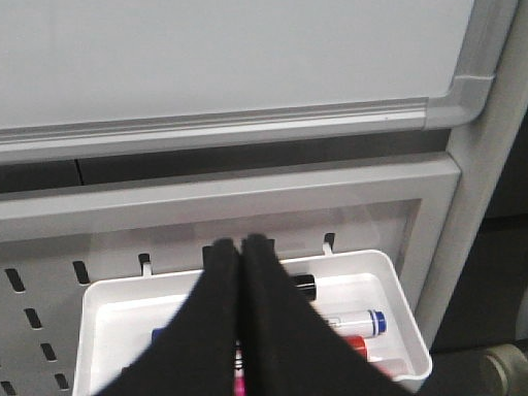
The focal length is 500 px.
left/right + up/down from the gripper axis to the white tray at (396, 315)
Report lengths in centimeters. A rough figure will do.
Right by 10 cm; down by 14 cm.
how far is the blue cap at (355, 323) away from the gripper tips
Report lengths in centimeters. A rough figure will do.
Approx. 22 cm.
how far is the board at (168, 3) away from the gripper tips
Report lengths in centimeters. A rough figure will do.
Approx. 13 cm.
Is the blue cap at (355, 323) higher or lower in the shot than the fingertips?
Lower.
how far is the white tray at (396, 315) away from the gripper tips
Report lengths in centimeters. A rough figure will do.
Approx. 24 cm.
